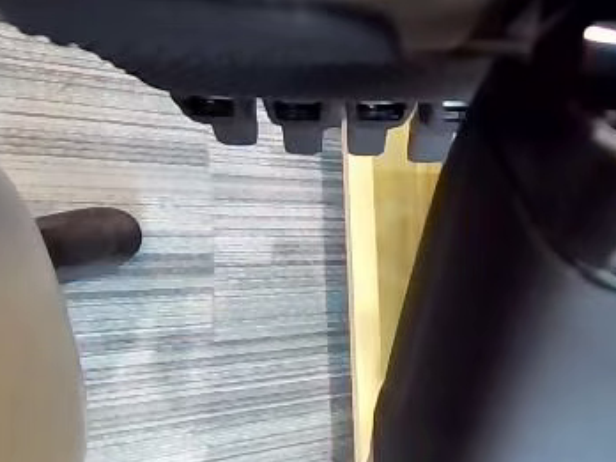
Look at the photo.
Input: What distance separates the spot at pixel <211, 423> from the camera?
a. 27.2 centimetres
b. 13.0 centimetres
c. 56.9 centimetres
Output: c
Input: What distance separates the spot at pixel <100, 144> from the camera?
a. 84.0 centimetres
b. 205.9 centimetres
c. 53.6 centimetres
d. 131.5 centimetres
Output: c
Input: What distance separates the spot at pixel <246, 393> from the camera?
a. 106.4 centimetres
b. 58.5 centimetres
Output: b
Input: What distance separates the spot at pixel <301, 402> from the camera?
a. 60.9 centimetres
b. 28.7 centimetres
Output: a
